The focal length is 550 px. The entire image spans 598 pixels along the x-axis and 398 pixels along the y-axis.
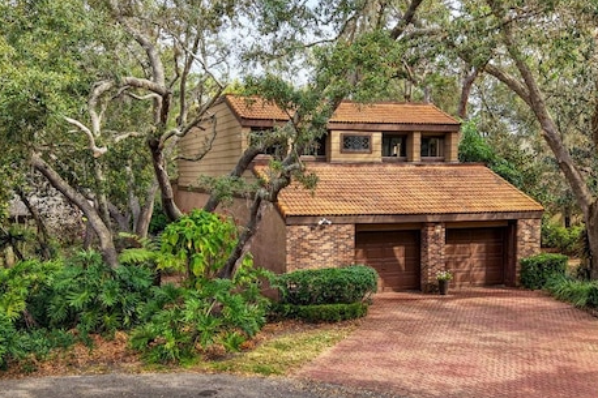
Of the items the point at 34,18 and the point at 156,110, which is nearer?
the point at 34,18

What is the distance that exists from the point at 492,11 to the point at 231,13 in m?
6.98

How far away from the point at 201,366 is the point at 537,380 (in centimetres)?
628

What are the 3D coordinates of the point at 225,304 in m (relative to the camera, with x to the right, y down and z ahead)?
(-1.60, 2.28, 11.75)

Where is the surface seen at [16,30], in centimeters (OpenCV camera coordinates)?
(-612, -365, 1137)

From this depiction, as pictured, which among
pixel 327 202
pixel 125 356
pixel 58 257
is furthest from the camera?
pixel 327 202

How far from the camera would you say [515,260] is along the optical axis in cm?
1950

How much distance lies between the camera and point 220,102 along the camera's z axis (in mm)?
22218

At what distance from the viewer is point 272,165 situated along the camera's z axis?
12262mm

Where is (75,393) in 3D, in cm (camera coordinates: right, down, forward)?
(-390, 339, 932)

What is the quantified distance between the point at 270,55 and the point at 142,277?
6.26m

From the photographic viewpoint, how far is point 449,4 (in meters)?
15.7

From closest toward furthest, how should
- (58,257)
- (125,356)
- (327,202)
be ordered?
(125,356) < (58,257) < (327,202)

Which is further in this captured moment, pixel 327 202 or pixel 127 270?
pixel 327 202

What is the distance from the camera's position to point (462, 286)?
1957cm

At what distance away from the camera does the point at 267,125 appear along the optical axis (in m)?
20.4

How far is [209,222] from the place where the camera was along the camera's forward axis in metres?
12.6

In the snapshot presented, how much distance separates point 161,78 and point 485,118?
99.1ft

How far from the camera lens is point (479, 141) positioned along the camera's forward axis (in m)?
25.7

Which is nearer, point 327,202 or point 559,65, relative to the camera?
point 559,65

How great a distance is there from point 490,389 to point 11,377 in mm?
8798

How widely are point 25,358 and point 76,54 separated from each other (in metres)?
6.69

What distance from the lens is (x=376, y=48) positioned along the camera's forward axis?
11.2 metres
